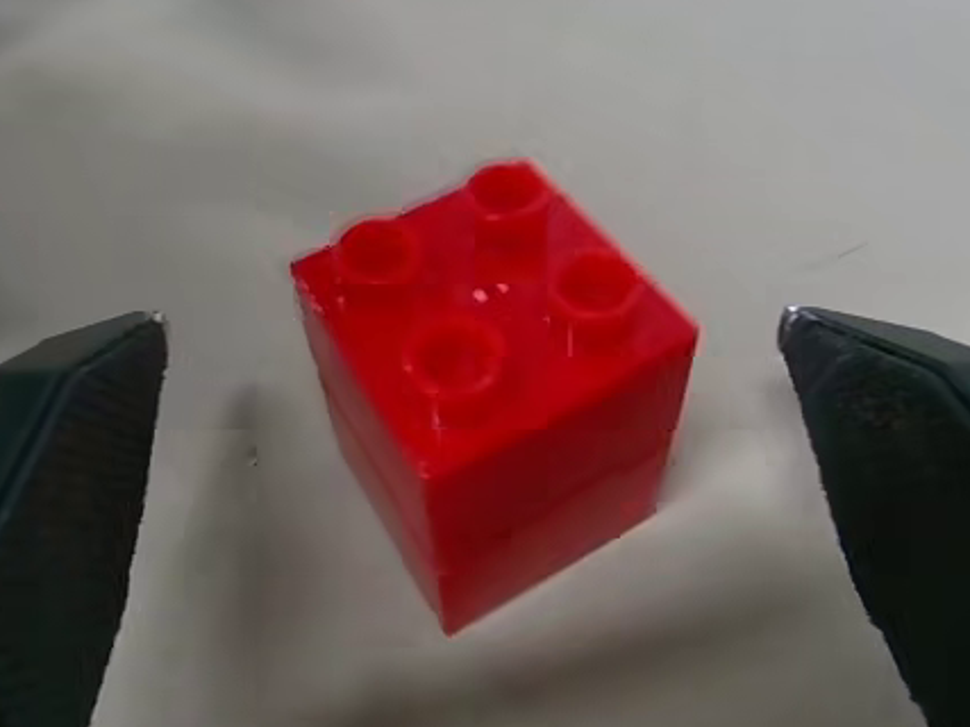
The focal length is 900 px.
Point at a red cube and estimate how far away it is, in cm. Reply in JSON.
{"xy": [494, 387], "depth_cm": 8.0}
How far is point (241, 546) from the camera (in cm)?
10.9
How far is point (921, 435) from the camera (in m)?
0.075
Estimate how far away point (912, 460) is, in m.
0.076
